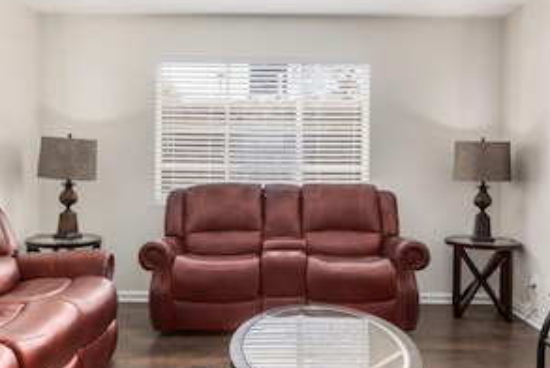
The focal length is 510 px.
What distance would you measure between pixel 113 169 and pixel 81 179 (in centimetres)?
69

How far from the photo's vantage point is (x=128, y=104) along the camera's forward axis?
464 cm

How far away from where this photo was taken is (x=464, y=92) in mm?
4680

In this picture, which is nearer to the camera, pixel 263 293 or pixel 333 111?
pixel 263 293

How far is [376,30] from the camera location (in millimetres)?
4663

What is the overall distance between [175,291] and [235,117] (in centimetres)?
173

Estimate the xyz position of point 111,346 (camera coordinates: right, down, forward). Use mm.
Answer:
(-963, 950, 3052)

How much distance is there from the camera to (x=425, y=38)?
466 cm

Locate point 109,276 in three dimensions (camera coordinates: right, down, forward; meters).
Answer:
(-1.05, 0.58, 3.26)

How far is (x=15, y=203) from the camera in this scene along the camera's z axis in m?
4.29

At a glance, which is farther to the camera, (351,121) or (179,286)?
(351,121)

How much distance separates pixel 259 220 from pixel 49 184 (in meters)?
1.98

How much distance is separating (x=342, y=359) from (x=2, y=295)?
1972mm

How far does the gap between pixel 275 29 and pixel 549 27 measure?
222 centimetres

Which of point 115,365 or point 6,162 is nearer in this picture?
point 115,365

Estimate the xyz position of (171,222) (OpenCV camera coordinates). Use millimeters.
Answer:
(-858, 311, 4263)

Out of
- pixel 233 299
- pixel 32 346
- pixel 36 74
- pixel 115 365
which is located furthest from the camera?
pixel 36 74

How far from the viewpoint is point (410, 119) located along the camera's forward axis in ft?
15.4

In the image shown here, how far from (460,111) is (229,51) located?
7.13 feet

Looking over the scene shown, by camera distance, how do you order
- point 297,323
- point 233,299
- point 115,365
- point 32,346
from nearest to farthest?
1. point 32,346
2. point 297,323
3. point 115,365
4. point 233,299

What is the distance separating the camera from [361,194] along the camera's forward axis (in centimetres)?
439

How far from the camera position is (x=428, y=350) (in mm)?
3499

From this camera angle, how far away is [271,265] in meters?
3.84
